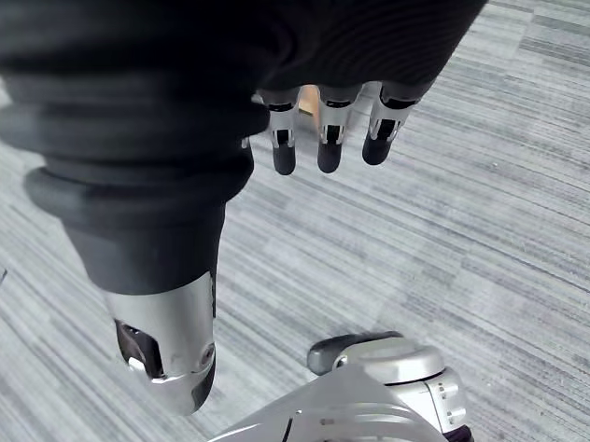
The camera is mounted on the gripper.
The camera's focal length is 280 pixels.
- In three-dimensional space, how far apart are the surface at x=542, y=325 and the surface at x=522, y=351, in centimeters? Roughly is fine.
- 6cm.
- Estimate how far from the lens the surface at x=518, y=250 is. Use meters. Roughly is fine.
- 0.55m.
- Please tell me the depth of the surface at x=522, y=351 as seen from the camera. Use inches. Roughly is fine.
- 20in.
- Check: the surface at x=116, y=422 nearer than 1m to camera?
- Yes.
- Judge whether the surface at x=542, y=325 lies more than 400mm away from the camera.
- Yes.
